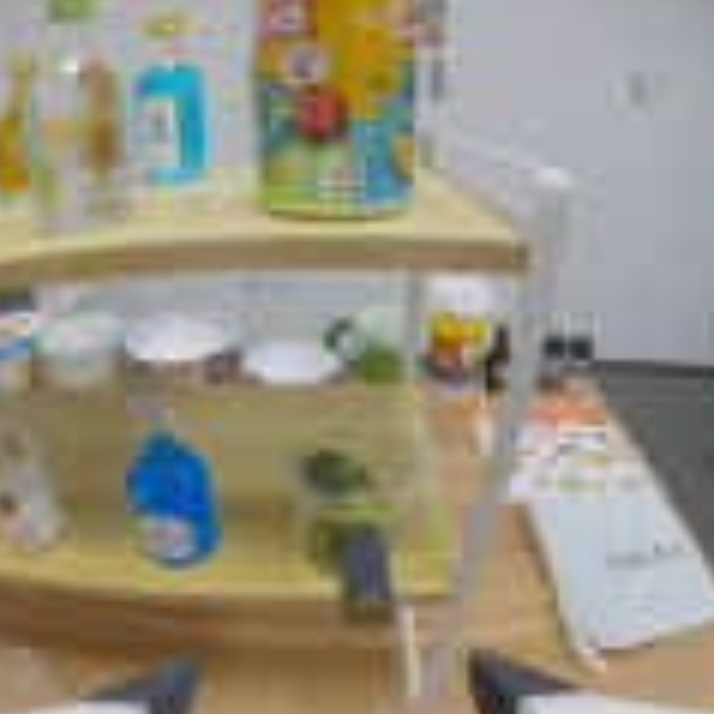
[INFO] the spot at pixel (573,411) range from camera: 68 centimetres
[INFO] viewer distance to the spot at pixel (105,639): 34 centimetres
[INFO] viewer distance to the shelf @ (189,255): 15 centimetres
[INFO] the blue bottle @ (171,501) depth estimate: 22 centimetres
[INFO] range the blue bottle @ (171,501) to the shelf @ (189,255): 12 centimetres
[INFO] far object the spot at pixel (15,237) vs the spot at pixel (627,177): the spot at pixel (627,177)
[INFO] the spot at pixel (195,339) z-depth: 67 centimetres
